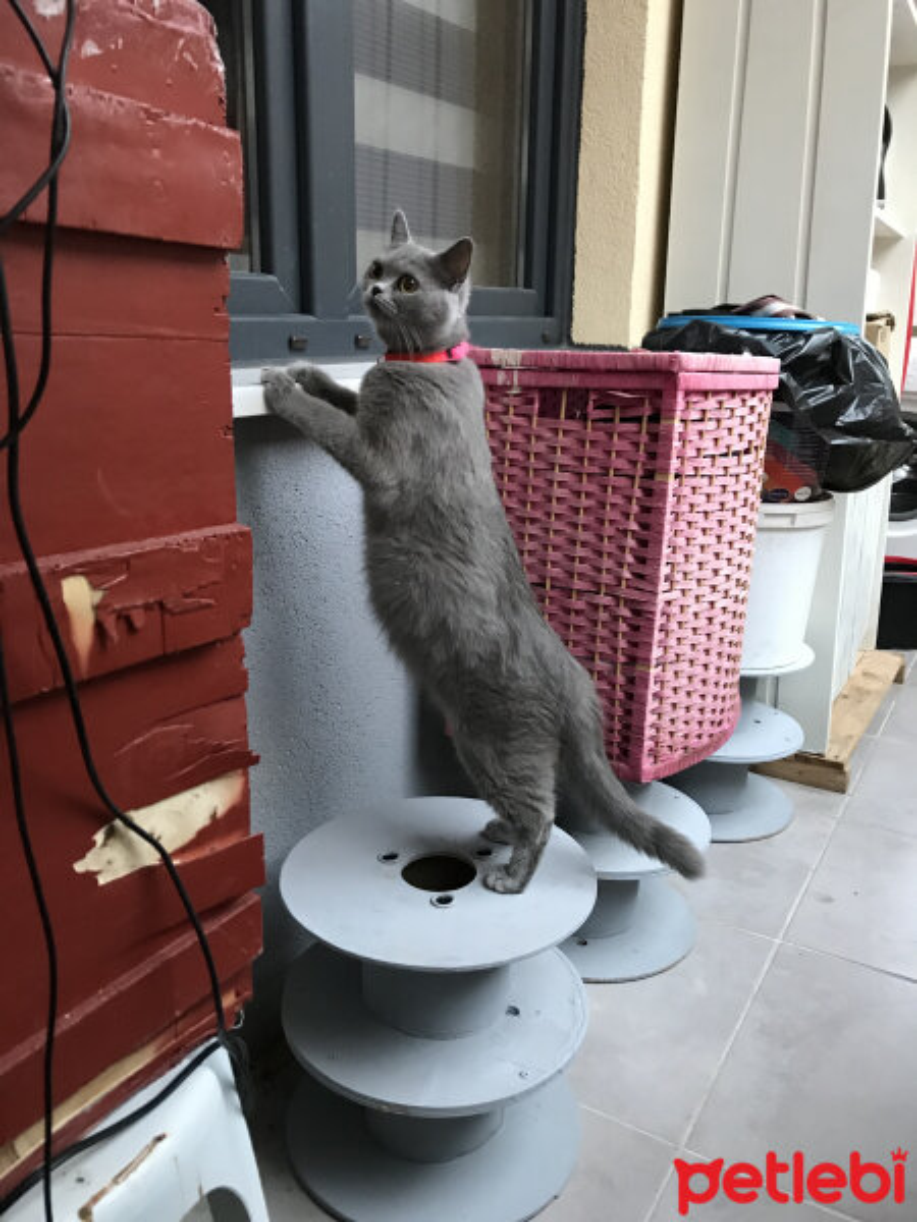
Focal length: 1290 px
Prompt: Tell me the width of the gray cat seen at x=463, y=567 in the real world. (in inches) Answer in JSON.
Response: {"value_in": 5.5}

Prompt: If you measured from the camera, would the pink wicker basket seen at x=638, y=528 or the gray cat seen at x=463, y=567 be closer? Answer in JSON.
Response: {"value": "gray cat"}

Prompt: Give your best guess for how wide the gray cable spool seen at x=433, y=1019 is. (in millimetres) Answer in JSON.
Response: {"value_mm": 270}

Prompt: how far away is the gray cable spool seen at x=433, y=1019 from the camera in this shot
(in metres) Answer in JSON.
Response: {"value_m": 1.158}

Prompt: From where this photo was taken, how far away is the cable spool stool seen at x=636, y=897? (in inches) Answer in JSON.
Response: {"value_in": 60.2}

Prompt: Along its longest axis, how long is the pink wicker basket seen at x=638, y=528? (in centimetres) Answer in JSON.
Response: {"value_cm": 46.0}

